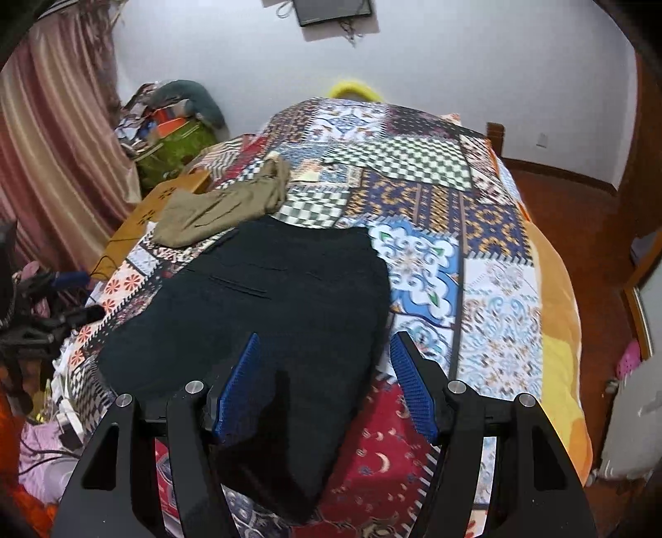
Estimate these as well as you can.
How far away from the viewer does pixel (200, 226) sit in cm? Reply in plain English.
In camera coordinates, pixel (200, 226) has a depth of 41.2 cm.

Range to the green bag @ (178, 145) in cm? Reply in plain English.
From the viewpoint of this photo, the green bag @ (178, 145) is 124.3 cm away.

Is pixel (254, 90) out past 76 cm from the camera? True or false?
True

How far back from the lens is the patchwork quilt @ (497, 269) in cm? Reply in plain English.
In this image, the depth of the patchwork quilt @ (497, 269) is roughly 24.7 cm.

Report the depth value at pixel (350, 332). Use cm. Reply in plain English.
The depth of pixel (350, 332) is 17.7 cm.

